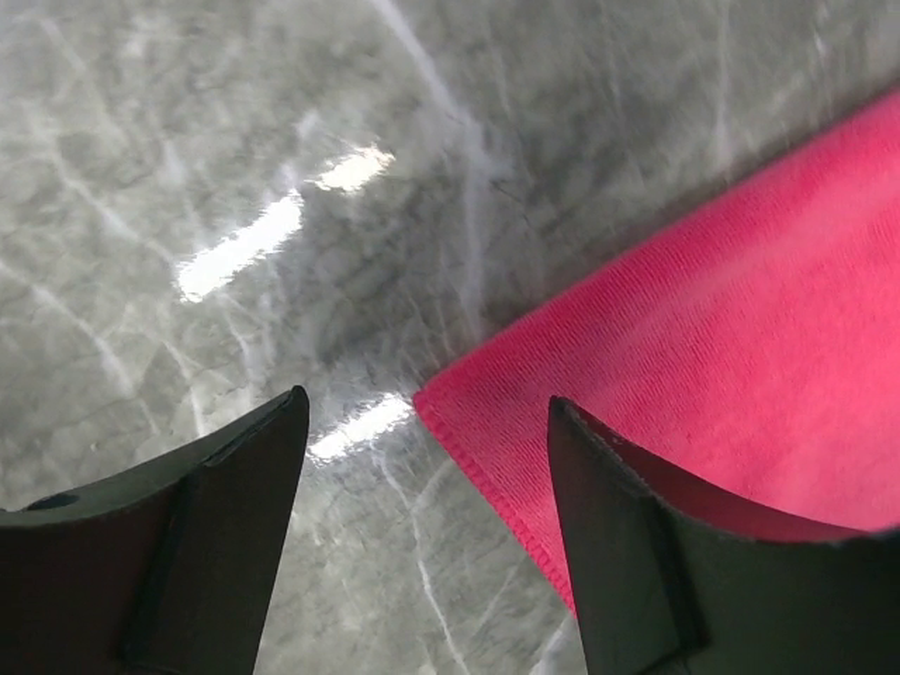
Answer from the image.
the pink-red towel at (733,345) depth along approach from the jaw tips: 21 millimetres.
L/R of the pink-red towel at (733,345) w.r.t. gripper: Right.
